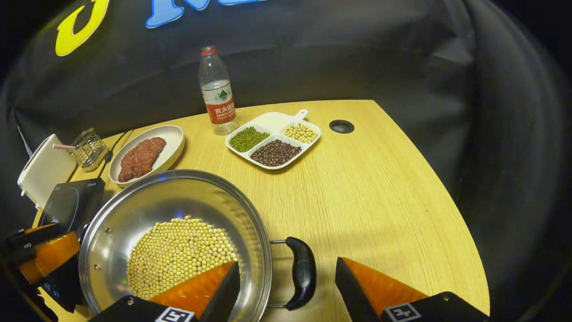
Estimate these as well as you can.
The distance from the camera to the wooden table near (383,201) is 0.271 meters.
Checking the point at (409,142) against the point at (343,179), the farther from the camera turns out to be the point at (409,142).
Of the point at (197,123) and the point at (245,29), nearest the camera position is the point at (245,29).
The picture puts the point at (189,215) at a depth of 0.266 meters.
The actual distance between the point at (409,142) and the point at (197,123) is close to 0.525 meters.
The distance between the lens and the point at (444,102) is 0.458 meters.
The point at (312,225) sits 0.253 meters from the camera.
